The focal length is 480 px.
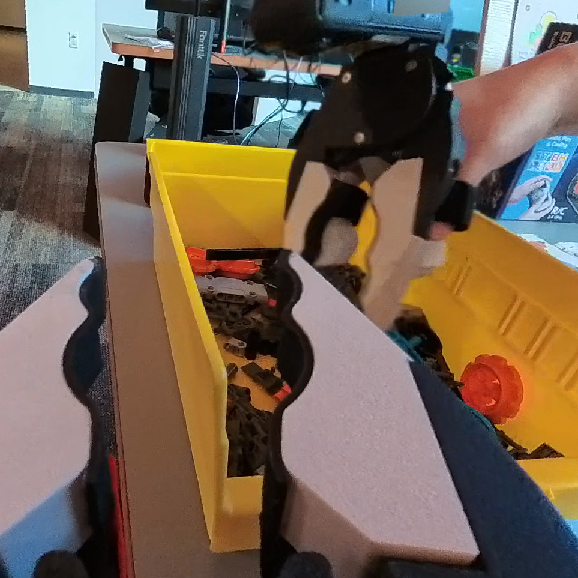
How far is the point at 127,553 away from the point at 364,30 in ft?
0.875

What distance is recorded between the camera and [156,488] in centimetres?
22.3

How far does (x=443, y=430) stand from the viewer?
8.4 cm

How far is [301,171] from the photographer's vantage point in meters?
0.319

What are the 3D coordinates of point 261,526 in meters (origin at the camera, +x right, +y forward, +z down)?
(-0.011, 0.177, 0.088)

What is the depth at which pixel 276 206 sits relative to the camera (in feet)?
1.410

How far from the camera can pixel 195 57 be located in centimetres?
60.9

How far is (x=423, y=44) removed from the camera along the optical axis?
11.00 inches

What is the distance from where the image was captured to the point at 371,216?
45.5 cm

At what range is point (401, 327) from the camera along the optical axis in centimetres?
35.4

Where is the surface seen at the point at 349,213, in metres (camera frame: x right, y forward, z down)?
(0.035, 0.327, -0.048)

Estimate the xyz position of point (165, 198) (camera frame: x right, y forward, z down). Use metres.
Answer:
(-0.075, 0.279, -0.053)

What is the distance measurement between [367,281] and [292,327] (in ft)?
0.580

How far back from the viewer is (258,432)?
240 mm
